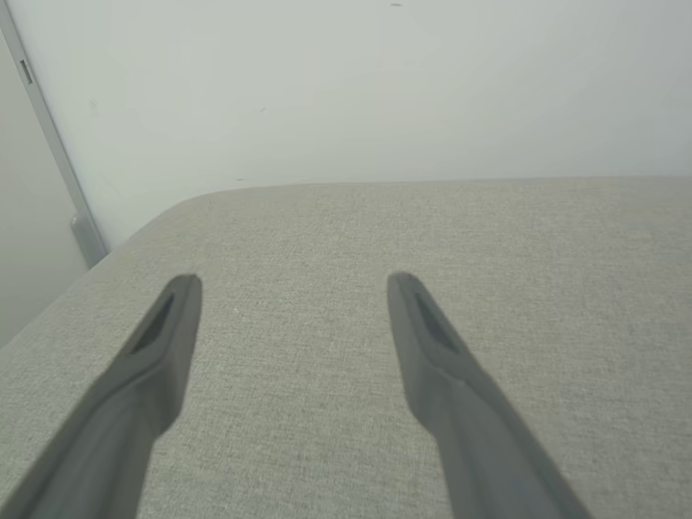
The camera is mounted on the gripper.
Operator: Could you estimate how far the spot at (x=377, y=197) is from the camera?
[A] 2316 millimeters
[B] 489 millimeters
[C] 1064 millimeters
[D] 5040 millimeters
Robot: [B] 489 millimeters
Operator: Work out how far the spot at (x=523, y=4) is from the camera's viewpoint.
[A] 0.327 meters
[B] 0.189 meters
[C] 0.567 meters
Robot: [C] 0.567 meters
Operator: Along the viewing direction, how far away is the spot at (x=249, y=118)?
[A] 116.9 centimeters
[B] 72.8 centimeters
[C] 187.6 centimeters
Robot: [B] 72.8 centimeters
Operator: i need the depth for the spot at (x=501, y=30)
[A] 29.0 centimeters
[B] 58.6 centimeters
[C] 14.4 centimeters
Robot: [B] 58.6 centimeters
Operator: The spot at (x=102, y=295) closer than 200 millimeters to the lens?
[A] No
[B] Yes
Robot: [A] No
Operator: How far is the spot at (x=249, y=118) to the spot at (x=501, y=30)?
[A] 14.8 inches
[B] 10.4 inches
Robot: [A] 14.8 inches
